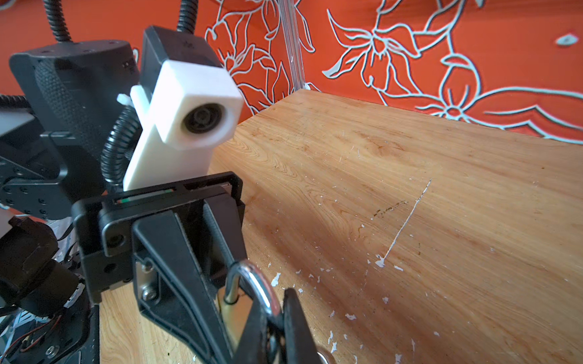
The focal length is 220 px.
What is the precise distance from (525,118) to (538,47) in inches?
4.45

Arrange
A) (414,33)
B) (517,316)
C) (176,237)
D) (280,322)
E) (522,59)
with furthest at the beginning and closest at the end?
(414,33), (522,59), (517,316), (176,237), (280,322)

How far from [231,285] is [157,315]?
0.209 feet

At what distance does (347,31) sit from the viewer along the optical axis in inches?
23.88

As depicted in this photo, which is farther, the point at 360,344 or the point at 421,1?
the point at 421,1

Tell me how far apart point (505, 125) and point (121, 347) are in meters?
0.725

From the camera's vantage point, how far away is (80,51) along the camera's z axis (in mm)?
124

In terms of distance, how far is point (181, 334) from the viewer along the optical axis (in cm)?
11.8

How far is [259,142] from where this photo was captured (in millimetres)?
600

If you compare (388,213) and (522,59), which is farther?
(522,59)

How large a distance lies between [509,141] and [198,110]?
0.530 m

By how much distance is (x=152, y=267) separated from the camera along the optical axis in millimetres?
120

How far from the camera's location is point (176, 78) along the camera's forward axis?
83 mm

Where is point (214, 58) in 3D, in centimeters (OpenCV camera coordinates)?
(-3.7, -5.5, 10.2)

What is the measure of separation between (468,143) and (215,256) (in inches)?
19.27

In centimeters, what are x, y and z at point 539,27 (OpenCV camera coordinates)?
(38.2, -22.4, 36.7)

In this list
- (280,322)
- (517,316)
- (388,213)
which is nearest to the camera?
(280,322)

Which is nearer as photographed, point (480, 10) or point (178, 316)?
point (178, 316)

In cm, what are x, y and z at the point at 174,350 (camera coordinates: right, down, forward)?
(-14.4, 19.2, 27.2)

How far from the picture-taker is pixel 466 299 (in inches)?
10.26

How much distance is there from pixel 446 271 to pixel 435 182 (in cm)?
14.9

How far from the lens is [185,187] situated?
0.144 m

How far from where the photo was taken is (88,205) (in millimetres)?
111
